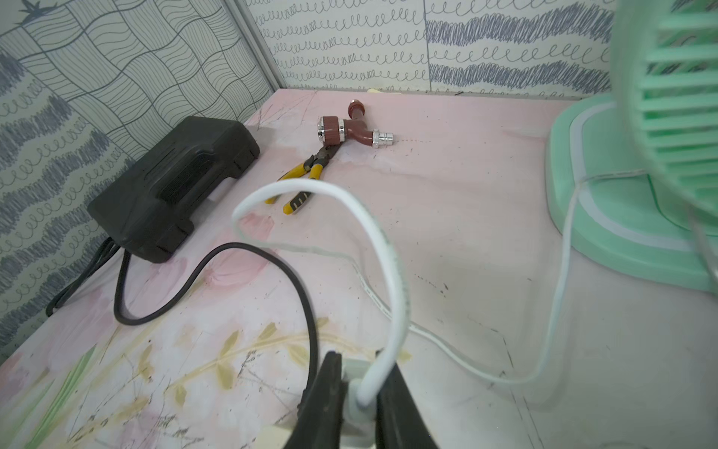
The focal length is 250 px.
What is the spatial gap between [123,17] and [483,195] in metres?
0.591

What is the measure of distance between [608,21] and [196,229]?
1.866 feet

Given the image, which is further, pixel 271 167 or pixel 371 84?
pixel 371 84

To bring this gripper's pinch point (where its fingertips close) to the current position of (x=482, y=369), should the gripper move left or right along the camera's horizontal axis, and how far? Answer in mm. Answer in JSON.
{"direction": "right", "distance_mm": 94}

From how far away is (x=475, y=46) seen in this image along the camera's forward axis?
34.6cm

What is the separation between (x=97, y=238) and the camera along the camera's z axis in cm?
44.6

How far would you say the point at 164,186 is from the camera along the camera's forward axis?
36.6 centimetres

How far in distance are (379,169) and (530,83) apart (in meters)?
0.231

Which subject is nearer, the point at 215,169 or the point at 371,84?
the point at 215,169

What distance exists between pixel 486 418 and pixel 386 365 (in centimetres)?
15.1

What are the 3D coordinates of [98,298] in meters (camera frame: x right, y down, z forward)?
(-0.379, 0.107, 0.370)

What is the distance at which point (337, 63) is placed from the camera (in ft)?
1.601

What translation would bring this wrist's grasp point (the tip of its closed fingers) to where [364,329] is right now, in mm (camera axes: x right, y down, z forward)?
(8, 41, 133)

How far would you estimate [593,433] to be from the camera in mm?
152

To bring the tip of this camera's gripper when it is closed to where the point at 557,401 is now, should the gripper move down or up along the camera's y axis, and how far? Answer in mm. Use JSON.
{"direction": "down", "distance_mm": 60}

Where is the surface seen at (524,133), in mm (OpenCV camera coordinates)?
(200, -95, 297)

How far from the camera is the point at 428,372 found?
195 mm

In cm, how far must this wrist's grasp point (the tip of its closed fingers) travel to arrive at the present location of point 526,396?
15.0

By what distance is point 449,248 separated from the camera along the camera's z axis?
0.246 m

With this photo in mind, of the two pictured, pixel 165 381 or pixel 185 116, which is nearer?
pixel 165 381

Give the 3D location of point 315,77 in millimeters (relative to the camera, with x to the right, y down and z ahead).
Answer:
(-86, -287, 542)

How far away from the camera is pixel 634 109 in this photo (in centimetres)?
10.4

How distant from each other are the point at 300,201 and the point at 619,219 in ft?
1.018

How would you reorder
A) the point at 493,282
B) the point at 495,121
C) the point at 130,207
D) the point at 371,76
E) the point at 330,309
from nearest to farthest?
the point at 493,282
the point at 330,309
the point at 495,121
the point at 130,207
the point at 371,76

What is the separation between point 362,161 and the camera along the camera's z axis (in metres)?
0.359

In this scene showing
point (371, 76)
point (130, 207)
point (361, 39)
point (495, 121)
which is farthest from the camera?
point (371, 76)

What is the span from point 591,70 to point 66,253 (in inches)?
31.62
